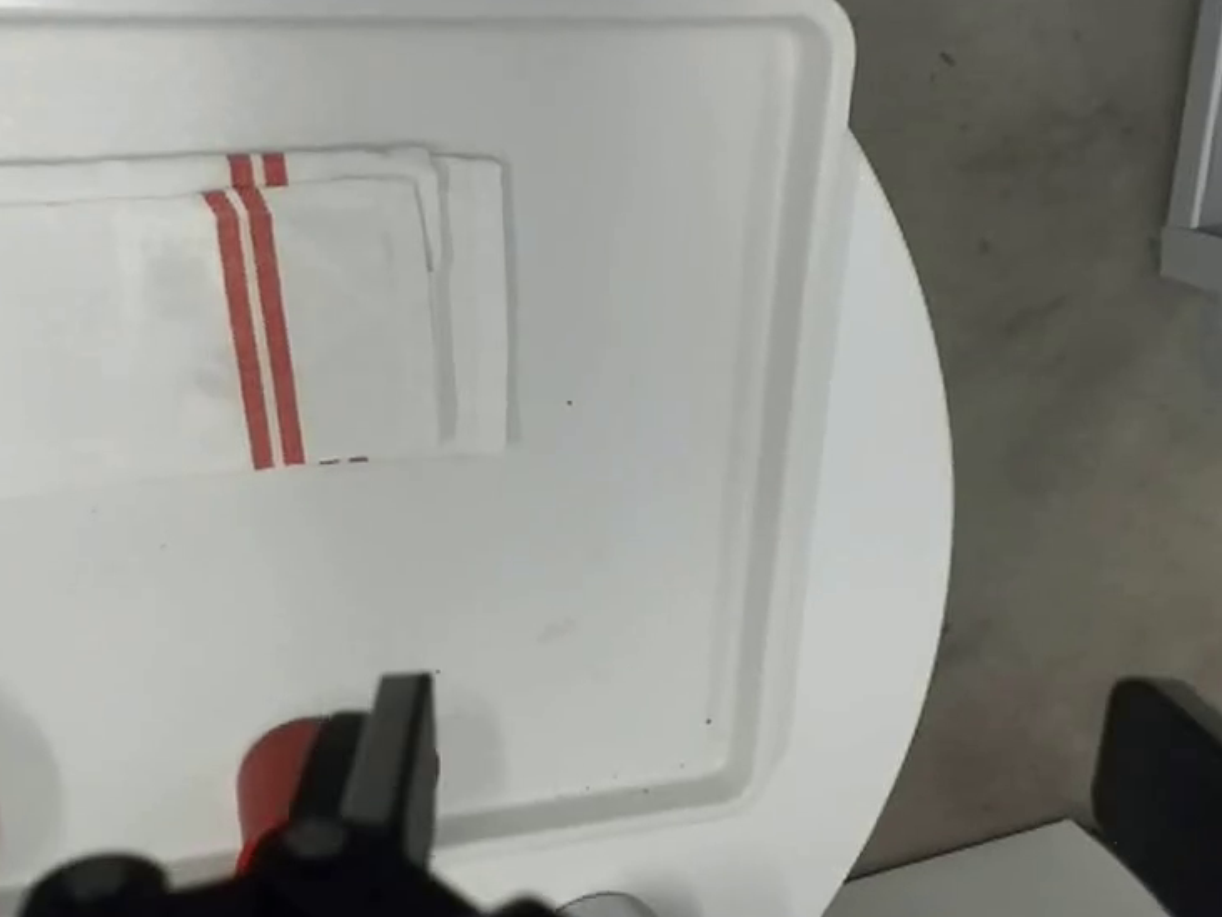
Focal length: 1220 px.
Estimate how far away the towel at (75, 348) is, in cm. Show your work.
Actual size ≈ 13.8 cm
Edge pixels: (65, 163), (84, 485)
Size in pixels = √((84 − 65)² + (485 − 163)²) = 323 px
Depth = focal length × actual size ÷ size in pixels = 1220 × 13.8 ÷ 323 = 52.1 cm
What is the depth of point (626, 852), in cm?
74.3
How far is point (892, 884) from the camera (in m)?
1.906
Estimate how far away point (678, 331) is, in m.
0.612
